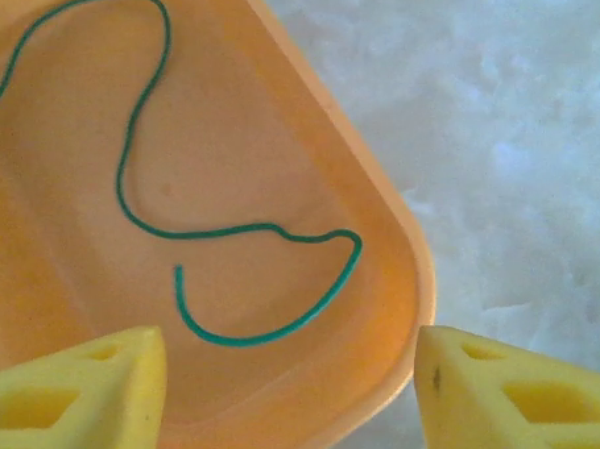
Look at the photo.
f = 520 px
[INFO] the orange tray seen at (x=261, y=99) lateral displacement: 1.3 cm to the left
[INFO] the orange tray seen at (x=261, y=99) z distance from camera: 25.9 cm
